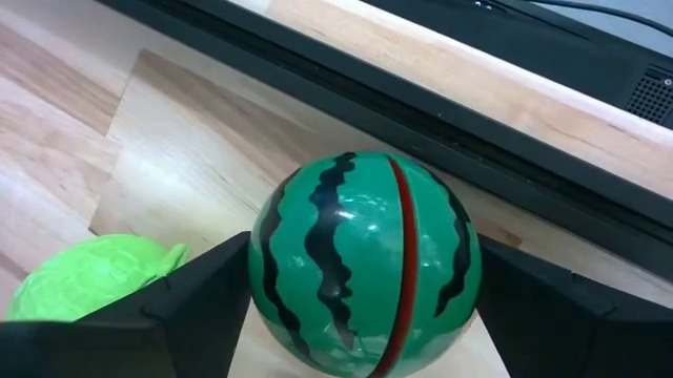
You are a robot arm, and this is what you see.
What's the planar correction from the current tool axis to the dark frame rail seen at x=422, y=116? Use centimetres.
right: 1.7 cm, then up: 3.9 cm

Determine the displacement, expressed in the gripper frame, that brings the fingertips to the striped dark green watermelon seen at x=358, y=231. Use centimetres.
left: 0.5 cm, then up: 2.0 cm, then back: 2.8 cm

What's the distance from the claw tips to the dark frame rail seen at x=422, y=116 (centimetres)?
4.5 cm

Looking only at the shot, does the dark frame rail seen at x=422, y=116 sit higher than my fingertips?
yes

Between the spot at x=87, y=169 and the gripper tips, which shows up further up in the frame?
the spot at x=87, y=169

